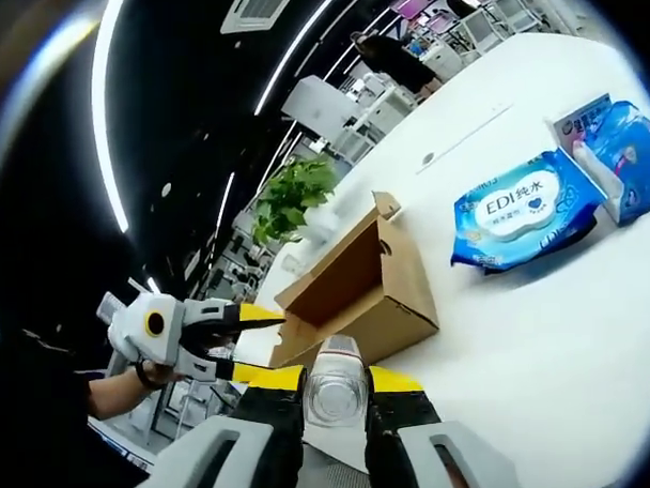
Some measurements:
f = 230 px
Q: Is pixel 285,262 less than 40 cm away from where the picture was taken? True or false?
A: False
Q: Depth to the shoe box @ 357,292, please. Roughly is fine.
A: 41 cm
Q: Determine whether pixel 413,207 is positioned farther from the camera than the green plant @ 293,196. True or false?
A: False
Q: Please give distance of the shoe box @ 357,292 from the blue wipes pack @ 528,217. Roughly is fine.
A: 32 cm
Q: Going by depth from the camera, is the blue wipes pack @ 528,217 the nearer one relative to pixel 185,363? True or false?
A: True
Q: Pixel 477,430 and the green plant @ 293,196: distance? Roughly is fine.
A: 75 cm
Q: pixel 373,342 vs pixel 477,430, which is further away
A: Pixel 373,342
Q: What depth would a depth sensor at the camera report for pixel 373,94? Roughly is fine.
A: 436 cm
